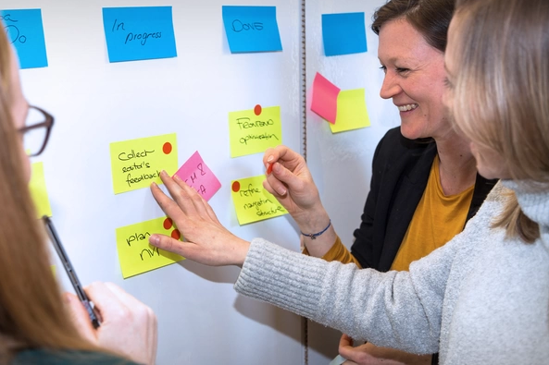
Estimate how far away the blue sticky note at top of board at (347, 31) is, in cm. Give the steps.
Endpoints: (322, 34), (366, 34)
Physical size ≈ 10.5 cm
Apparent size = 366 - 322 = 44 px
Focal length ≈ 550 px
Distance from the camera = focal length * physical size / apparent size = 550 * 10.5 / 44 = 131.2 cm
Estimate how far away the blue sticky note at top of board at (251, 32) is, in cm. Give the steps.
Endpoints: (224, 28), (278, 28)
Physical size ≈ 10.9 cm
Apparent size = 278 - 224 = 54 px
Distance from the camera = focal length * physical size / apparent size = 550 * 10.9 / 54 = 111.0 cm
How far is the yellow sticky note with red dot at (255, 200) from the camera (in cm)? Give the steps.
Endpoints: (238, 224), (287, 211)
Physical size ≈ 10.8 cm
Apparent size = sqrt((287 - 238)^2 + (224 - 211)^2) = 51 px
Distance from the camera = focal length * physical size / apparent size = 550 * 10.8 / 51 = 116.5 cm
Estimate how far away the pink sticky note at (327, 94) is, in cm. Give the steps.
Endpoints: (317, 71), (333, 124)
Physical size ≈ 12.9 cm
Apparent size = sqrt((333 - 317)^2 + (124 - 71)^2) = 55 px
Distance from the camera = focal length * physical size / apparent size = 550 * 12.9 / 55 = 129.0 cm
